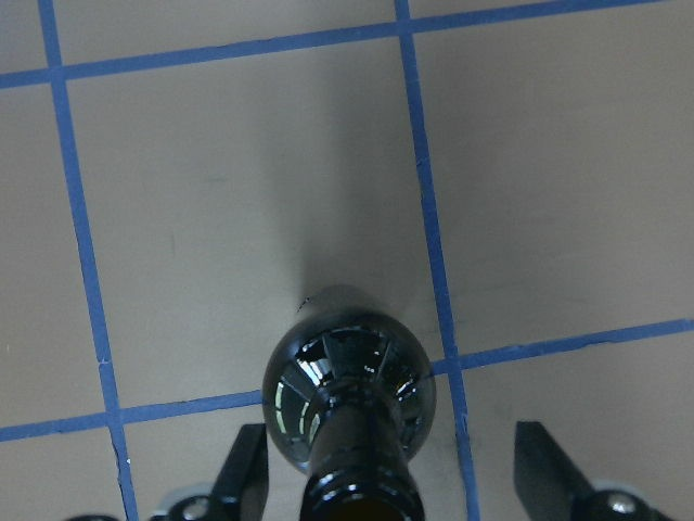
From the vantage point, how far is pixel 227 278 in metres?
0.35

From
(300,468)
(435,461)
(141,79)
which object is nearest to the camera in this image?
(300,468)

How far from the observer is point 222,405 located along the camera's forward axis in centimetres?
35.5

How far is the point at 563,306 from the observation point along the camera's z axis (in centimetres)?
36.5

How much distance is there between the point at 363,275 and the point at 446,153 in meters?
0.10

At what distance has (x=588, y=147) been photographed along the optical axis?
1.184 ft

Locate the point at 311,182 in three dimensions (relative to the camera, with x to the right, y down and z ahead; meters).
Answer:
(-0.028, -0.054, 0.352)

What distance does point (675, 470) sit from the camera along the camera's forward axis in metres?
0.38

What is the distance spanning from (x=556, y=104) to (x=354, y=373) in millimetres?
274

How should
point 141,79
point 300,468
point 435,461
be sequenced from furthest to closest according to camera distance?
point 435,461
point 141,79
point 300,468

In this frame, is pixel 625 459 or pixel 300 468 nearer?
pixel 300 468

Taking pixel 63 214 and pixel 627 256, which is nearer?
pixel 63 214

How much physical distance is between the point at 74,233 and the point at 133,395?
11.9cm

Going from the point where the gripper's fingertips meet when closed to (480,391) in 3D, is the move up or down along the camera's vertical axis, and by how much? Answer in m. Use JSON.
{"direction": "down", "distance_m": 0.037}

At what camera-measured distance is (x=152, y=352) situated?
13.81 inches

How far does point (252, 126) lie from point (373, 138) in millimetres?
85

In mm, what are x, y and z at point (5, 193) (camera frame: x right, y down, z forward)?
(-236, -45, 341)

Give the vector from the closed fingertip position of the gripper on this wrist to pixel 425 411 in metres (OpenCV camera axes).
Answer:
(0.019, 0.004, 0.047)

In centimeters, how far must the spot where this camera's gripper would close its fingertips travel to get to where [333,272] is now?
20.3

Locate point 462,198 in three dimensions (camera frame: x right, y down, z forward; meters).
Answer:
(0.079, -0.044, 0.358)

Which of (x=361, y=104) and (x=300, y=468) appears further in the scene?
(x=361, y=104)

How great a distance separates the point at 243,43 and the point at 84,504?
0.34 m

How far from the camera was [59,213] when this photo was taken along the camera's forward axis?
1.127 ft

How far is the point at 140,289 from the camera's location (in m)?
0.35

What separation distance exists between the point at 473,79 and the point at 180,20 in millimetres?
207

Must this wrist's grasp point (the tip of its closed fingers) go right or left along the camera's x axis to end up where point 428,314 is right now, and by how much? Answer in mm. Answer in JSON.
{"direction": "right", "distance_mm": 43}

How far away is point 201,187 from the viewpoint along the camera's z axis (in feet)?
1.14
